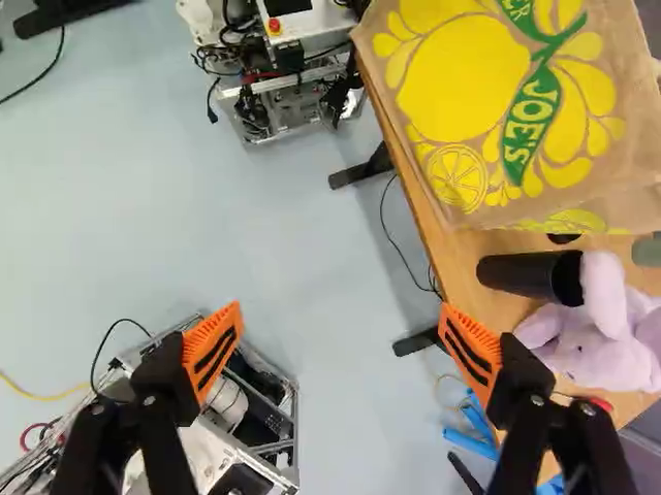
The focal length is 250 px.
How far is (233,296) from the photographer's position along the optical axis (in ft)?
3.568

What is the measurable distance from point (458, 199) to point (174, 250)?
1102 mm

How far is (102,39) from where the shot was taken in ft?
3.245

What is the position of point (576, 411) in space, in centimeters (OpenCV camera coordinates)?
(9.7, 6.4, 9.9)

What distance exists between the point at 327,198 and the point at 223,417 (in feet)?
2.916

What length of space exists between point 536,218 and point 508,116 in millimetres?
149

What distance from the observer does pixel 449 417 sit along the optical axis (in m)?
1.257

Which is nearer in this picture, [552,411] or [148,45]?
[552,411]

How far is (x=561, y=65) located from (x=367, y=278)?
961 mm

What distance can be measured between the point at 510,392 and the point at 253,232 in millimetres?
1101

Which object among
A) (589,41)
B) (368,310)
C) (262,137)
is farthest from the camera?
(368,310)

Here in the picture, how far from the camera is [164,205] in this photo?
1.038 metres

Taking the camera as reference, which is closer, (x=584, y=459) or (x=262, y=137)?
(x=584, y=459)

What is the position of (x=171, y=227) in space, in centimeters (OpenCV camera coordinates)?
(-71.7, -12.7, 104.4)

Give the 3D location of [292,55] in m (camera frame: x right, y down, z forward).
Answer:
(-0.133, -0.556, 0.673)

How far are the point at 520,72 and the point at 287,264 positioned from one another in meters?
0.971

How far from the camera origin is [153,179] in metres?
1.030

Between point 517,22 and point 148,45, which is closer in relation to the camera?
point 517,22

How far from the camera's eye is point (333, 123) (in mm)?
1059

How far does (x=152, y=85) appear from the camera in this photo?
102.4 centimetres

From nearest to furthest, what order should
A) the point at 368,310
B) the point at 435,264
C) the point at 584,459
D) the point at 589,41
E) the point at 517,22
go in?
the point at 584,459, the point at 589,41, the point at 517,22, the point at 435,264, the point at 368,310

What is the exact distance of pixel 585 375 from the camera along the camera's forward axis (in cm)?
40.1

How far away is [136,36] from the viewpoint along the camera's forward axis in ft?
3.318
